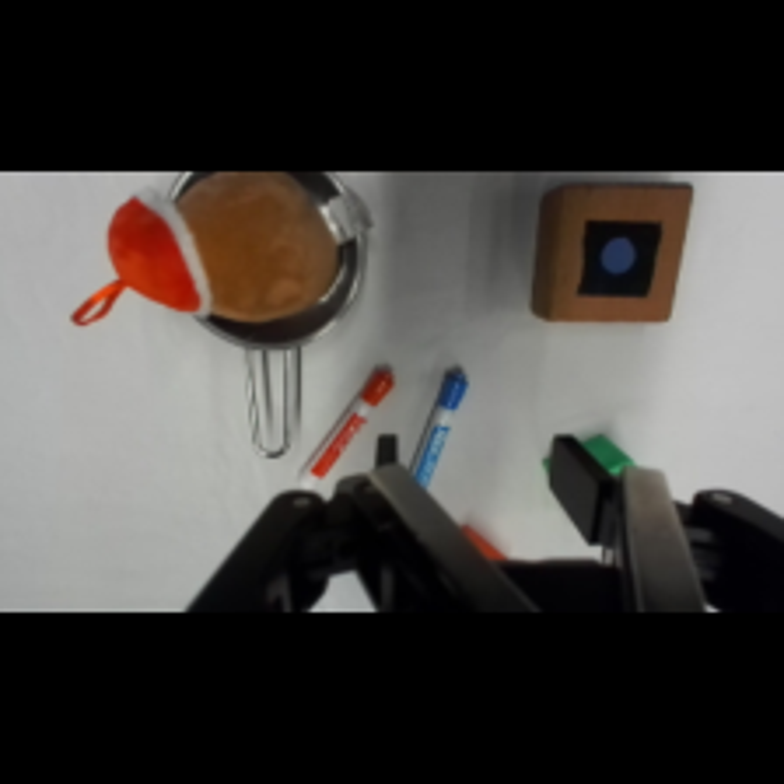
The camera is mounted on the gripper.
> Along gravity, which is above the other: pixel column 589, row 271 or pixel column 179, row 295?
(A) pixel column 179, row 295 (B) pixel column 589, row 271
A
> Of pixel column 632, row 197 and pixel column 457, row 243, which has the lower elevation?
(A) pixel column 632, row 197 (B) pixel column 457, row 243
B
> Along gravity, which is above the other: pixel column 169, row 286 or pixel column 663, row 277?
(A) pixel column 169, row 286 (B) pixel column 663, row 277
A
